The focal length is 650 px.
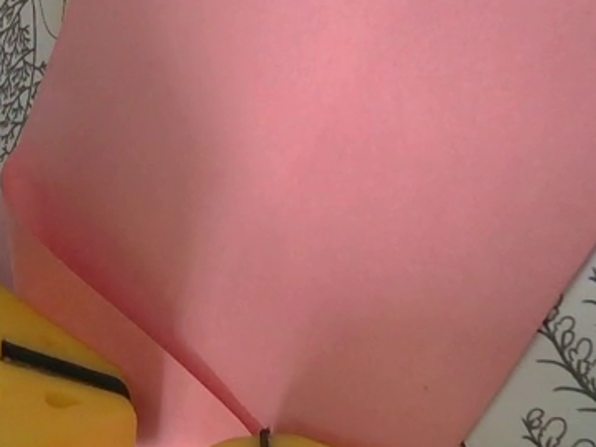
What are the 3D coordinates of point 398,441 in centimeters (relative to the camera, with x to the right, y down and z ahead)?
(1.3, 2.9, 8.6)

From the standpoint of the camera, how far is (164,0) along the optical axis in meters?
0.105

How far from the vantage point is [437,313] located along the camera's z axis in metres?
0.083

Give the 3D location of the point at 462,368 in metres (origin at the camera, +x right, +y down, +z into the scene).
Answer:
(0.021, 0.018, 0.082)

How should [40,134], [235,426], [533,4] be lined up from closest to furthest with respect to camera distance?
[533,4] → [235,426] → [40,134]

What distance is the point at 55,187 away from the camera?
0.117 metres

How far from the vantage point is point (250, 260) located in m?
0.096

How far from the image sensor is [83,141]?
114mm

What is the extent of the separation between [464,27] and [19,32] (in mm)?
87

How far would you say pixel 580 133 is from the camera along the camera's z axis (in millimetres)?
76

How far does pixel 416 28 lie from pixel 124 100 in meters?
0.051

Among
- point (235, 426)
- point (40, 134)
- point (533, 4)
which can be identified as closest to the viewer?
point (533, 4)

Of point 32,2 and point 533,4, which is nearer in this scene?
point 533,4

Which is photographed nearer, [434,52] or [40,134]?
[434,52]

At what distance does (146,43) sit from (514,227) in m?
0.065

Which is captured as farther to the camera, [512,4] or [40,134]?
[40,134]

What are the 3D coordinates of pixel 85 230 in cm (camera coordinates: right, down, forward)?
(-3.8, 0.1, 11.3)

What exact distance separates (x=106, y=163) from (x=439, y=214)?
5.9 centimetres

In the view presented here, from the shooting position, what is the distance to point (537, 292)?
7.8 centimetres

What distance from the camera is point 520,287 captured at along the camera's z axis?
0.260 feet

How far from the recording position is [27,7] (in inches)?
4.80

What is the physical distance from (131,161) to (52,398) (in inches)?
1.61
